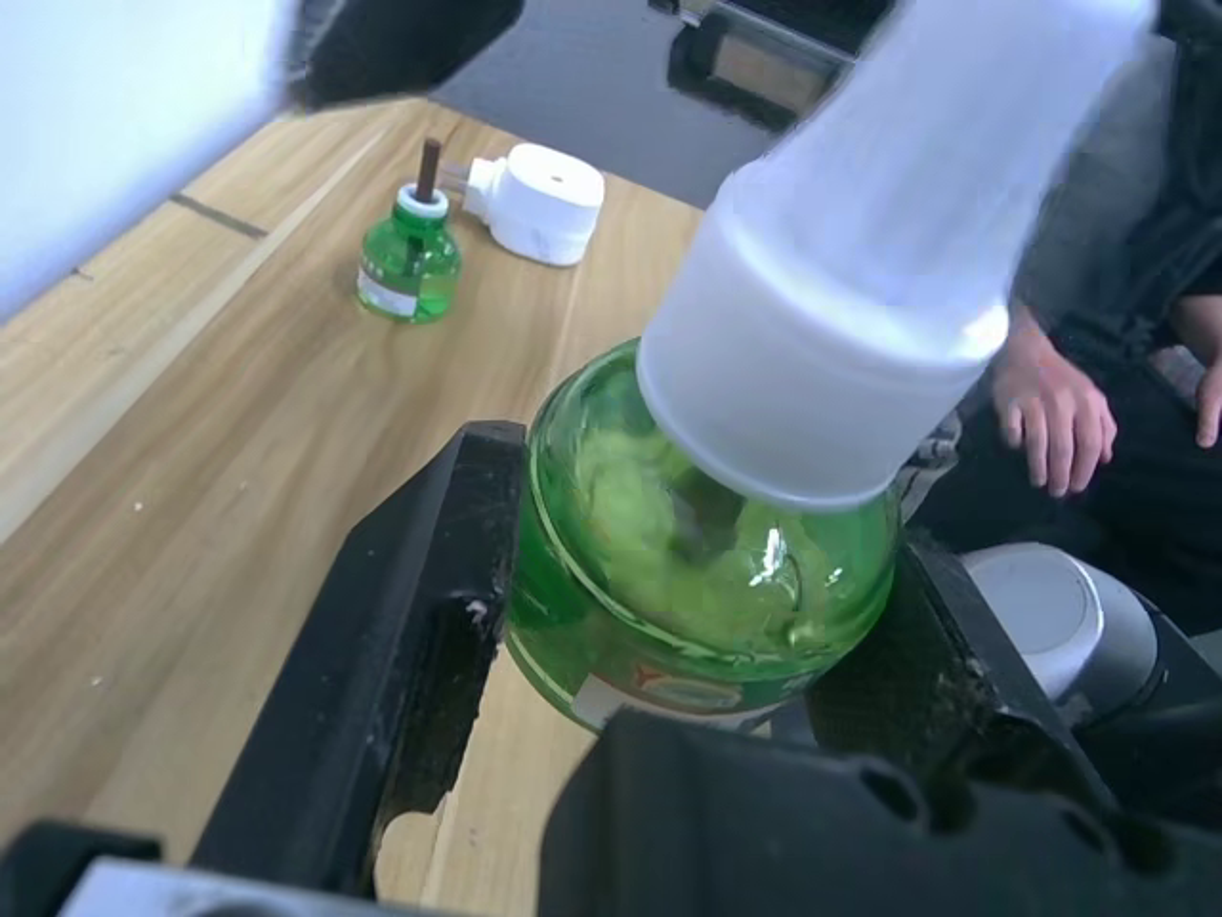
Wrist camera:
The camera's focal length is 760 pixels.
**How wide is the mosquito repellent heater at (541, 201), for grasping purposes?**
7.3 cm

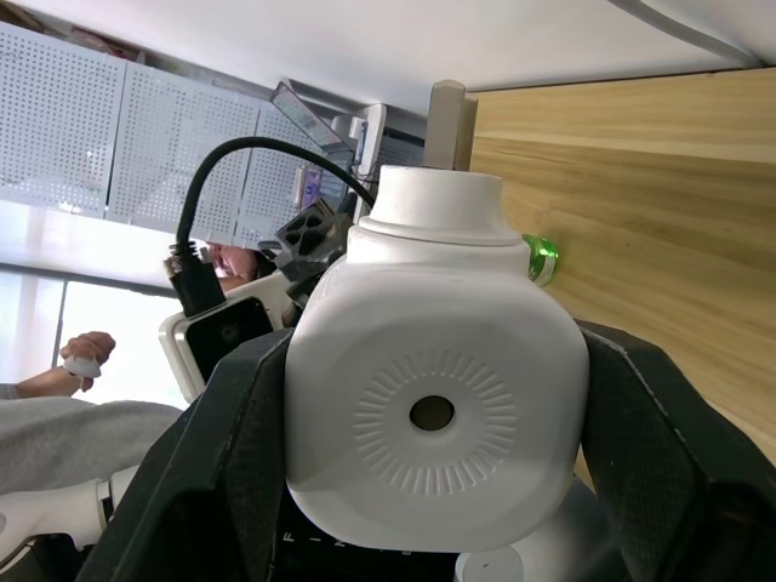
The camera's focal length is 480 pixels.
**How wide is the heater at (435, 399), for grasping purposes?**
5.4 cm

